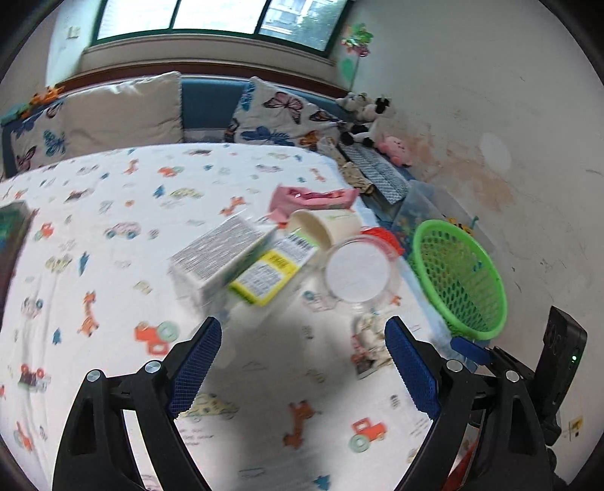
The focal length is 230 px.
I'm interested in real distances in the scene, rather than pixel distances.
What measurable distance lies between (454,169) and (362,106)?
65.3 cm

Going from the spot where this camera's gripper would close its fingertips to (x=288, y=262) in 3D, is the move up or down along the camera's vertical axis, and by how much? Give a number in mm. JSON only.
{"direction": "up", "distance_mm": 30}

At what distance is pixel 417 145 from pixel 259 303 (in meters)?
1.283

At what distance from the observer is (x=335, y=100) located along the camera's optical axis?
1185 mm

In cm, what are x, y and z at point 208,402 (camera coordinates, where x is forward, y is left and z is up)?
(15.8, 7.8, -12.2)

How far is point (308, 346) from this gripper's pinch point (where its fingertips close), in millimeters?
108

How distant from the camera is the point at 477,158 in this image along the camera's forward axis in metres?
0.772

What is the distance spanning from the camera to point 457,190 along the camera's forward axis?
90.5 centimetres

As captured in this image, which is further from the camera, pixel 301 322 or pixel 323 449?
pixel 301 322

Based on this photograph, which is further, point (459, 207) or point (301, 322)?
point (459, 207)

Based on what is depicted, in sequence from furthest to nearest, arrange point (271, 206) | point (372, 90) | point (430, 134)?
point (372, 90) → point (430, 134) → point (271, 206)

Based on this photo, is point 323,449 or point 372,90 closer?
point 323,449

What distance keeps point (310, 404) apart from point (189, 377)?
0.490ft

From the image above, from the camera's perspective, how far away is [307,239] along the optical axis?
24.3cm

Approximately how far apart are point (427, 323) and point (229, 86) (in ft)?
3.952

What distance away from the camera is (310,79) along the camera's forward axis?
1241 millimetres

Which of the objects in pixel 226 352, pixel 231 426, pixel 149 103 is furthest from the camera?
pixel 149 103

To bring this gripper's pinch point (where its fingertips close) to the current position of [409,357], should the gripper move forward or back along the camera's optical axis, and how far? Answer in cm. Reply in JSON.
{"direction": "back", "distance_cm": 4.7}

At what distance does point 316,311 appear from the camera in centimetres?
25.4

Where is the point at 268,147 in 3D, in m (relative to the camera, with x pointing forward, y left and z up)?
(0.496, 0.076, 0.255)

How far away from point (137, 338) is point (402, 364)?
0.702ft

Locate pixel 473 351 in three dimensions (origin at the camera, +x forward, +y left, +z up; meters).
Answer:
(0.196, -0.196, -0.107)

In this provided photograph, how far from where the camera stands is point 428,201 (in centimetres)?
77.6

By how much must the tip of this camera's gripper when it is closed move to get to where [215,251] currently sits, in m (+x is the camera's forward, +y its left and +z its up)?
(0.051, 0.070, 0.039)

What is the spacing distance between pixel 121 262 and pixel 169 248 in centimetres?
6.3

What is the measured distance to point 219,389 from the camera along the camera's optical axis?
16.8 centimetres

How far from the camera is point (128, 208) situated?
257 mm
